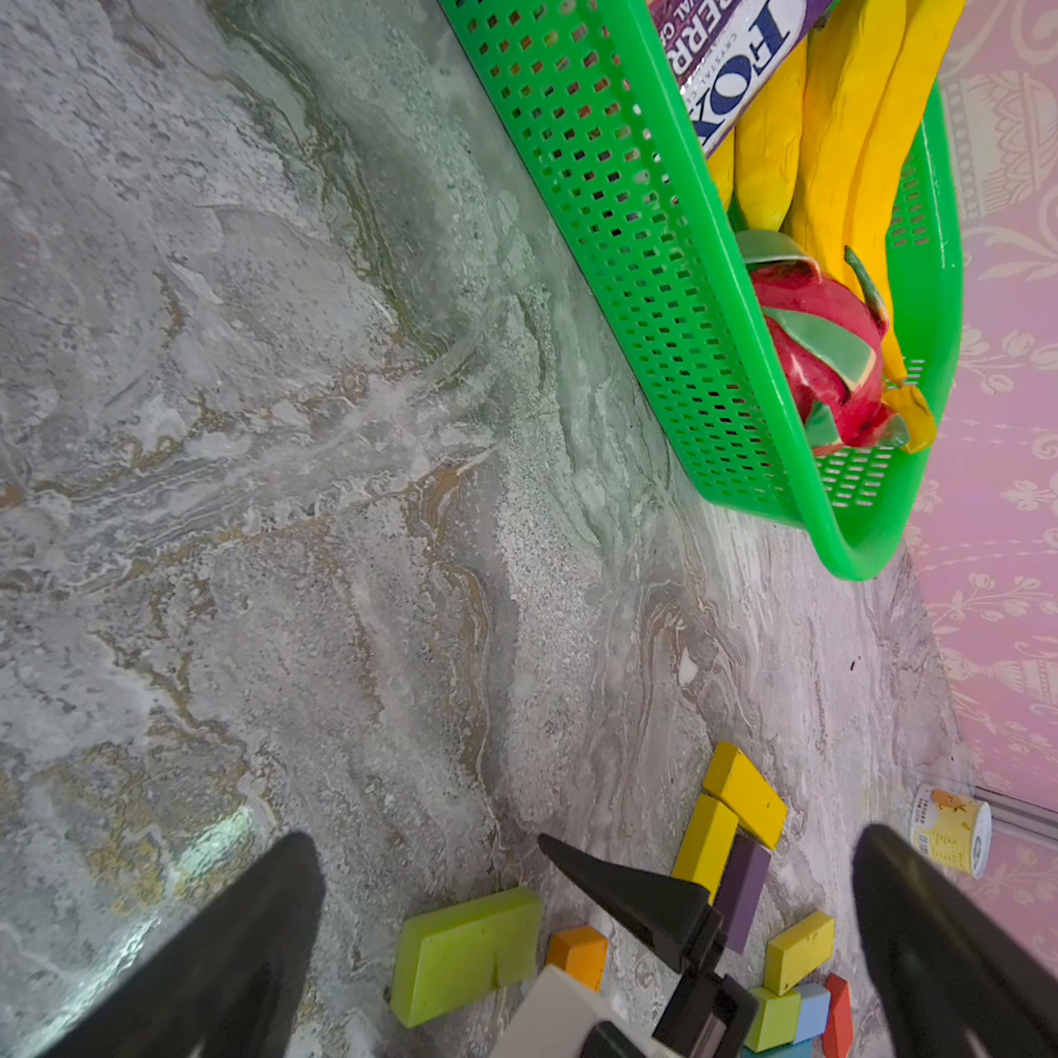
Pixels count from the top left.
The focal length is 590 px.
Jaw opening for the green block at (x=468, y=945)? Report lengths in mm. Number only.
38
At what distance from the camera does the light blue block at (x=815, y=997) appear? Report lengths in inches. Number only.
18.2
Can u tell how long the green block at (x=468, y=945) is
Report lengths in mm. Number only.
63
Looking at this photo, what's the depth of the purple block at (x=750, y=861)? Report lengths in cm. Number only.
38.7
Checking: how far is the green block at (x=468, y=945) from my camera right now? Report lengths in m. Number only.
0.231
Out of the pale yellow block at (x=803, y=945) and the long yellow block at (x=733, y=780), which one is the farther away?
pale yellow block
